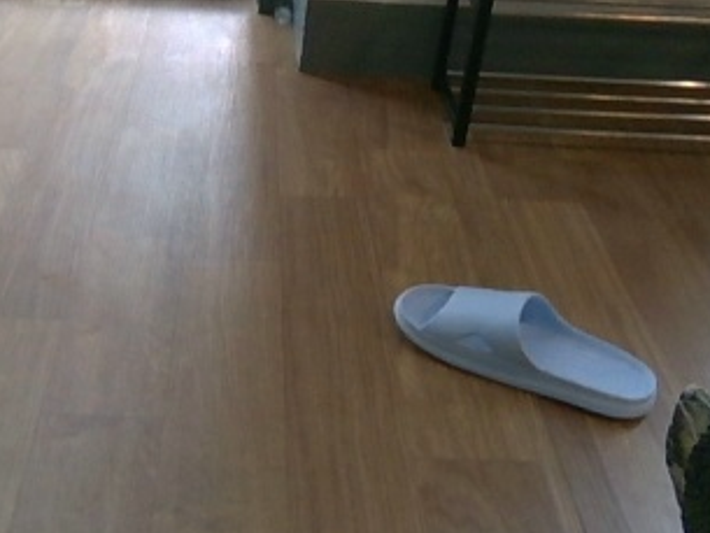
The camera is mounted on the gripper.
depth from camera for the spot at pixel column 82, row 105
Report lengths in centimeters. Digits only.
124.9
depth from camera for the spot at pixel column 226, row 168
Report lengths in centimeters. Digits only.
114.6
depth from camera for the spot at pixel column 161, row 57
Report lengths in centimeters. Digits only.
139.8
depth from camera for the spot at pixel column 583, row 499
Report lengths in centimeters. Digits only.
78.6
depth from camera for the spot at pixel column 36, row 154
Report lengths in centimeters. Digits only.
113.1
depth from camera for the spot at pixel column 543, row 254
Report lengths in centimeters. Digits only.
105.8
